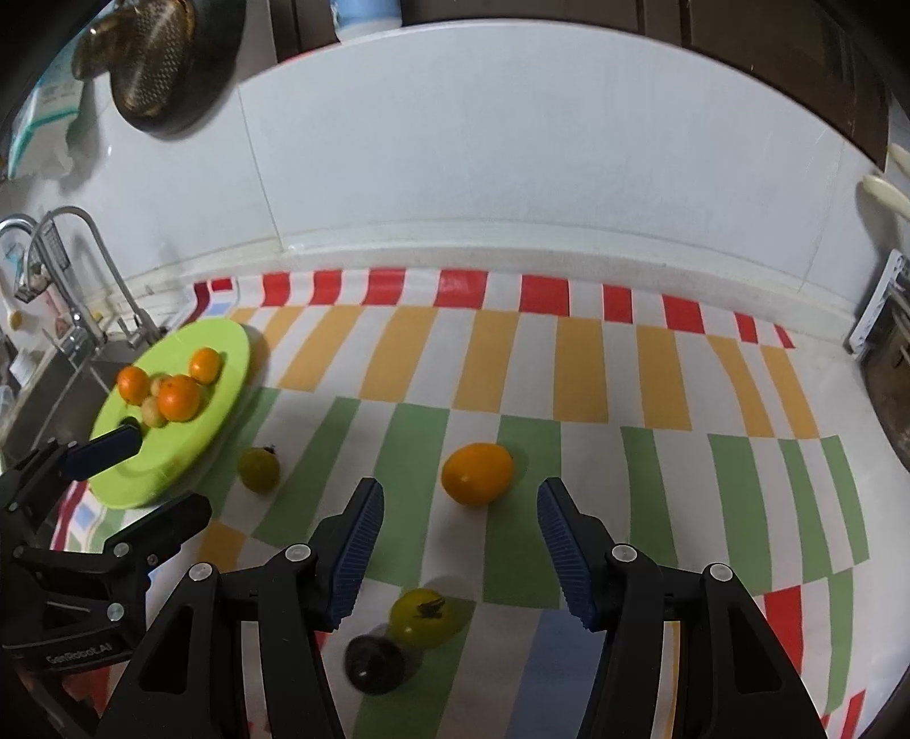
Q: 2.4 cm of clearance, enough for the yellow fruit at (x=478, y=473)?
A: no
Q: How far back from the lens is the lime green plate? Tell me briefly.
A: The lime green plate has a depth from the camera of 20.0 cm.
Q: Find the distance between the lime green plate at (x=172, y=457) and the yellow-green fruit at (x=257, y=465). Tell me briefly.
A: Straight-line distance, the lime green plate at (x=172, y=457) to the yellow-green fruit at (x=257, y=465): 10.5 cm.
